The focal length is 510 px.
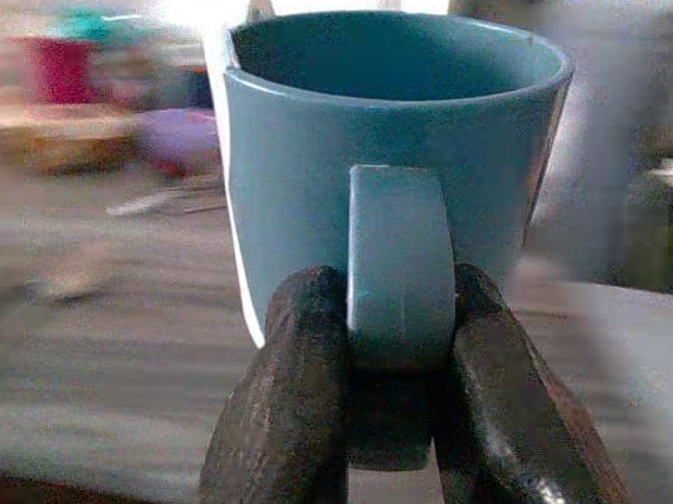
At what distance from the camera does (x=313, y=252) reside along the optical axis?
9.7 centimetres

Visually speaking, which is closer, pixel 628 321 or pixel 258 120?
pixel 258 120

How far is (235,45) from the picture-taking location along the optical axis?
125 millimetres

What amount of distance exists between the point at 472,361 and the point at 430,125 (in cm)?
3.8

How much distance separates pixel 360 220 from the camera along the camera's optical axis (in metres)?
0.076

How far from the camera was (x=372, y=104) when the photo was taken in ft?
0.262

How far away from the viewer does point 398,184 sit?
8.1 centimetres

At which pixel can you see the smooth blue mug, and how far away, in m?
(390, 167), 0.084 m

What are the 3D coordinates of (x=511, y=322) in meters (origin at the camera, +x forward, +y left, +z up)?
(0.074, -0.026, -0.010)

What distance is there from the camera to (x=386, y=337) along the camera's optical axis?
0.067m

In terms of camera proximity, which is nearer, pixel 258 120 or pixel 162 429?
pixel 258 120

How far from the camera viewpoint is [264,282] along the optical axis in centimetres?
11.5

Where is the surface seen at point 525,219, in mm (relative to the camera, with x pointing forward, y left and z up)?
(115, -43, 8)

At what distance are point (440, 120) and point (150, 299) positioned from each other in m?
0.319

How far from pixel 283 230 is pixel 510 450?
0.198 feet

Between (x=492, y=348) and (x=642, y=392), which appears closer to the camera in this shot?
(x=492, y=348)

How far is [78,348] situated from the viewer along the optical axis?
0.299 metres
